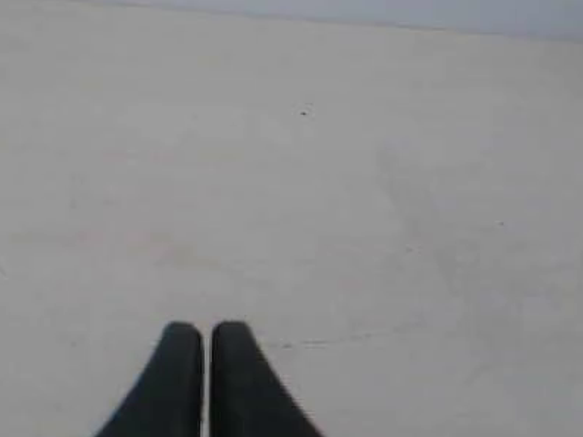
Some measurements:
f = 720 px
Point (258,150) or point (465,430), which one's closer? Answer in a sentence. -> That's point (465,430).
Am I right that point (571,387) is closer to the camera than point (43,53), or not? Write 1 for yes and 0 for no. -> 1
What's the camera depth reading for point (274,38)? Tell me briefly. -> About 643 millimeters.
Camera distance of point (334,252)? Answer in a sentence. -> The camera is 418 millimeters from point (334,252).
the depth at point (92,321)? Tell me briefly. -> Estimated at 350 millimeters.
